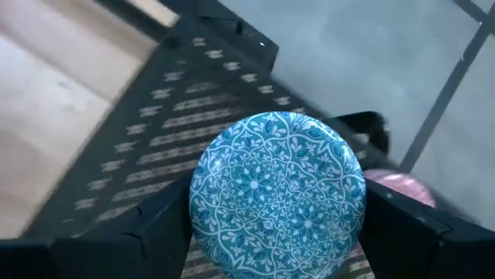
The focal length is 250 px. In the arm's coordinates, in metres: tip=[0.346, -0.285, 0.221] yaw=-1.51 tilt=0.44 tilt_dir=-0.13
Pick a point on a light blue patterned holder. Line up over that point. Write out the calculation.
Light blue patterned holder: pixel (277, 194)
Going straight down, the gripper lands at: (276, 183)
Offset right in the picture: about -0.004 m
Offset up in the picture: about -0.002 m
Picture right, in the arm's axes = (cos(yaw), sin(yaw)) = (cos(-1.51), sin(-1.51)) = (0.061, -0.998)
Picture up, in the arm's axes = (-sin(yaw), cos(yaw)) = (0.998, 0.061)
Move = offset right * picture right + offset up * picture up = -0.004 * (0.061, -0.998) + (-0.002) * (0.998, 0.061) = (-0.002, 0.004) m
New position = tip + move = (0.346, -0.285) + (-0.002, 0.004) = (0.344, -0.281) m
Length of the move = sqrt((-0.002)^2 + 0.004^2) = 0.004 m
Lined up before moving (within 0.02 m)? 0.004 < 0.02, so yes
